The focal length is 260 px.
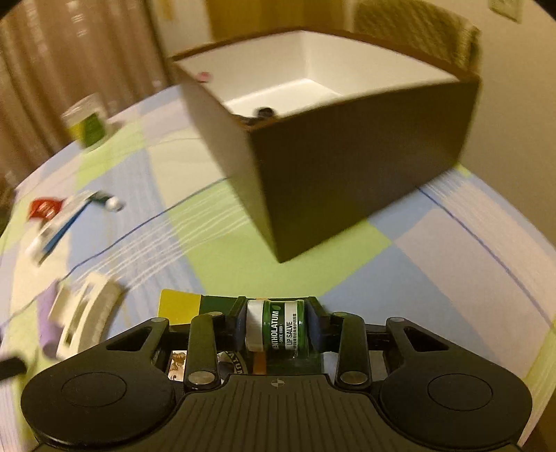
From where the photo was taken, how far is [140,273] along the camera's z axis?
0.711 feet

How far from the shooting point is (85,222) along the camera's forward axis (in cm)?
27.4

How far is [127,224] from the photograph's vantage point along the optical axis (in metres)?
0.259

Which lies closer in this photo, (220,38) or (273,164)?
(273,164)

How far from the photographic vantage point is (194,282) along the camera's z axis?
0.672ft

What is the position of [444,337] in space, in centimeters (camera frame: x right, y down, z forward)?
(12.0, 6.9, 14.9)

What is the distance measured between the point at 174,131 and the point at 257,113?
0.165 meters

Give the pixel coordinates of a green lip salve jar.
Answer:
(281,329)

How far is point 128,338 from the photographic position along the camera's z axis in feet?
0.230

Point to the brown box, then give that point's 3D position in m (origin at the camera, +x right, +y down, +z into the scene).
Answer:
(347, 167), at (0.045, -0.048, 0.158)

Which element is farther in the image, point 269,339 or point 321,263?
point 321,263

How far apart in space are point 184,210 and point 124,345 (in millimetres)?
206

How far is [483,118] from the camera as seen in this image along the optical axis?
475 millimetres

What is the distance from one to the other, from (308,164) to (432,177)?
16.9cm

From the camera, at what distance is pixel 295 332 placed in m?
0.118

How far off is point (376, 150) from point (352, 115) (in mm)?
40

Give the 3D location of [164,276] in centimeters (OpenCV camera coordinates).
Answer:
(-9.8, 3.1, 21.1)

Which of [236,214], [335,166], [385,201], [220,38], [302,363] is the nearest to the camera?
[302,363]

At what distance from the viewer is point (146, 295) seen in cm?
20.2
